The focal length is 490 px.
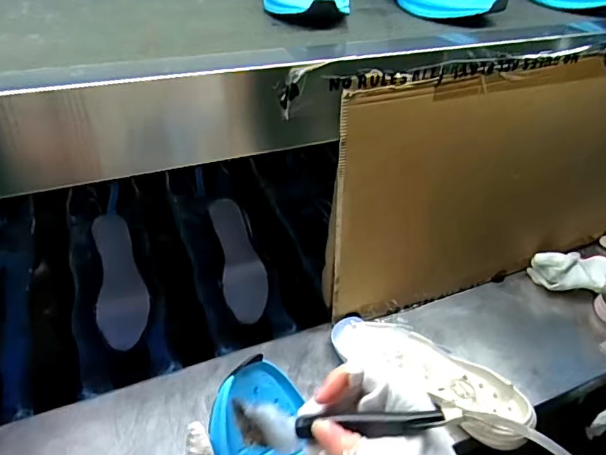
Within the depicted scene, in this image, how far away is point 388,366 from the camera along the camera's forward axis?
69.2cm

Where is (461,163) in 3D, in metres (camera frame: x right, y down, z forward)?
(0.251, -0.101, 0.757)

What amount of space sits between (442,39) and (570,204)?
1.437ft

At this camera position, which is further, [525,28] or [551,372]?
[551,372]

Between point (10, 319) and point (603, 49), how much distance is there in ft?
3.177

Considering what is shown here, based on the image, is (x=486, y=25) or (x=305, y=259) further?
(x=305, y=259)

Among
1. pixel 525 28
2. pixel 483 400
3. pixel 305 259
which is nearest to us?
pixel 525 28

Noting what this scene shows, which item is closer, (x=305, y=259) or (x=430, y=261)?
(x=430, y=261)

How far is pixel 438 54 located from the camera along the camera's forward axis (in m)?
0.520

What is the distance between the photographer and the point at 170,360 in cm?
76.9

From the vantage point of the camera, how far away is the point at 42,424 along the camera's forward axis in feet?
2.095

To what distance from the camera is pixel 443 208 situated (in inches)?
30.11

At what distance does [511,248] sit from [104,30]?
693mm

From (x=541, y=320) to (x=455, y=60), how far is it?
0.520 m

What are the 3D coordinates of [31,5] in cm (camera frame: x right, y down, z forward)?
(-31.1, -25.6, 58.4)

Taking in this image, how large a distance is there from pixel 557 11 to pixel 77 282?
0.878 m

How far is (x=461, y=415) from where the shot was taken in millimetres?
307

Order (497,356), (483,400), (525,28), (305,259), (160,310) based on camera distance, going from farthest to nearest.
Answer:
1. (305,259)
2. (160,310)
3. (497,356)
4. (483,400)
5. (525,28)

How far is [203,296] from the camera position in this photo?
2.794 feet

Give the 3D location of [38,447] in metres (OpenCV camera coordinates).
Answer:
(-0.314, 0.262, 0.618)

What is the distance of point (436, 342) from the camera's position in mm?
736

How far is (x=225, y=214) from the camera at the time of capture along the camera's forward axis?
0.907m

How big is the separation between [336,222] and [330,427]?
0.339 metres
